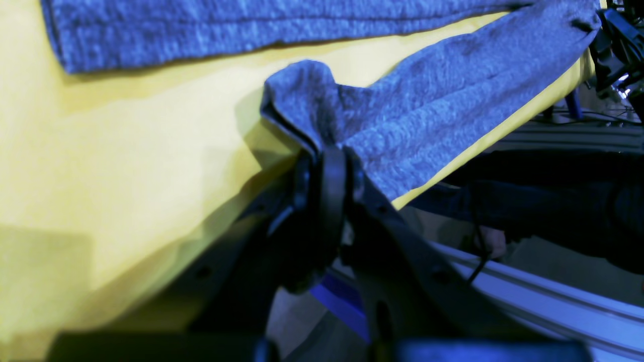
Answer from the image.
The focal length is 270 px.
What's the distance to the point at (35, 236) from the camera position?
7.2 cm
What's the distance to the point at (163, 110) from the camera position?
8.6 cm
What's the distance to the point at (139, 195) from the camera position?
8.6 cm
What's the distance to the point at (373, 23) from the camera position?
12.7 cm
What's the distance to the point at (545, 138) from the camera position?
76.3 cm
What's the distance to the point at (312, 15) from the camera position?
10.7 cm
